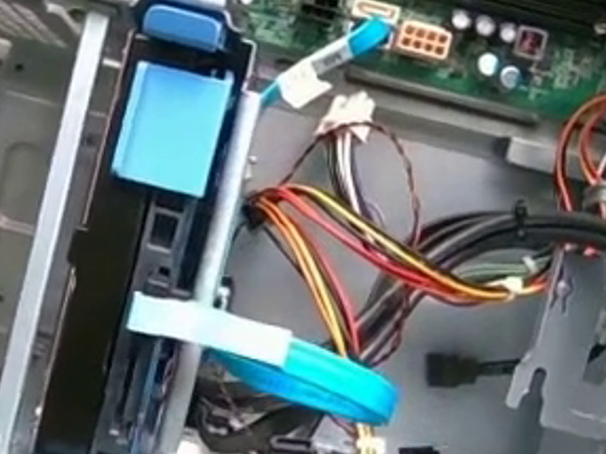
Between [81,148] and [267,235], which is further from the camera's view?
[267,235]

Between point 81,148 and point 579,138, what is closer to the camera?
point 81,148

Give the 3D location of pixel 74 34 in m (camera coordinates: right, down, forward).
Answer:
(-0.073, -0.061, 0.257)

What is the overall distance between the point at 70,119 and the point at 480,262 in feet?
0.655

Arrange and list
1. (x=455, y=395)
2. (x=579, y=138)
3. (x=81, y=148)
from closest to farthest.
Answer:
(x=81, y=148), (x=579, y=138), (x=455, y=395)

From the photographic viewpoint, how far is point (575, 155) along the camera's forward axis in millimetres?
342

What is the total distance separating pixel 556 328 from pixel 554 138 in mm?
86

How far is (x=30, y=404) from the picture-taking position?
19.0 centimetres

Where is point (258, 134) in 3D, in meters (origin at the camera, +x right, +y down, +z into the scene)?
(-0.019, -0.038, 0.341)

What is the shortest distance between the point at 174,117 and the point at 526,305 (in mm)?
218

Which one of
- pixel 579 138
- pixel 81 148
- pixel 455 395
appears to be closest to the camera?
pixel 81 148

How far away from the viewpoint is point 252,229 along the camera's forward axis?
1.109 feet

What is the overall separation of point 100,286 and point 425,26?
7.23 inches

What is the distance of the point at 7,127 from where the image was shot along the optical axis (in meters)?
0.327

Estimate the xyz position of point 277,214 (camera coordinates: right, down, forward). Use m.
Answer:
(-0.010, -0.005, 0.305)

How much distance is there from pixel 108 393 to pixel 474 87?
20.6 centimetres

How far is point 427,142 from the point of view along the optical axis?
350 millimetres

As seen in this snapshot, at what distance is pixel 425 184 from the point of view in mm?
351

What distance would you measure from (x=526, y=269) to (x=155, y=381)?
180 millimetres

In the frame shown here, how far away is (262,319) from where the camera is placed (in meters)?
0.350

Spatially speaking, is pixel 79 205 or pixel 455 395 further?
pixel 455 395

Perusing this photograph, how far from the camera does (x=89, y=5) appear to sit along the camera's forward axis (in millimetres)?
183

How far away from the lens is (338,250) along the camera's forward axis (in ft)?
1.119
